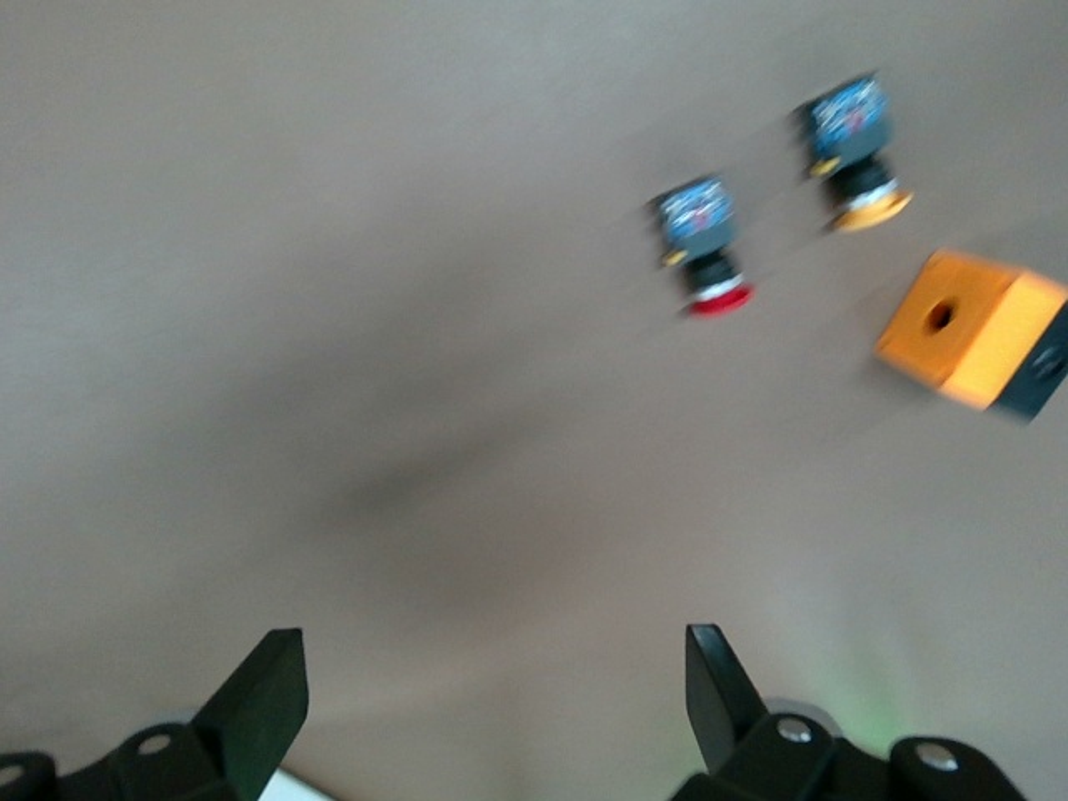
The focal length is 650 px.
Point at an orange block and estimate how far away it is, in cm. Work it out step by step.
Position in the image: (972, 329)
Edge pixels: (956, 399), (1009, 266)
Apparent size = sqrt((1009 - 956)^2 + (399 - 266)^2) = 143 px
Actual size ≈ 7.7 cm
Depth = focal length * actual size / apparent size = 650 * 7.7 / 143 = 35.0 cm
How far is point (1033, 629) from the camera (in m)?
0.55
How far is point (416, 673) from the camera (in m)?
0.52
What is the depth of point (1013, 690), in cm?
57.1
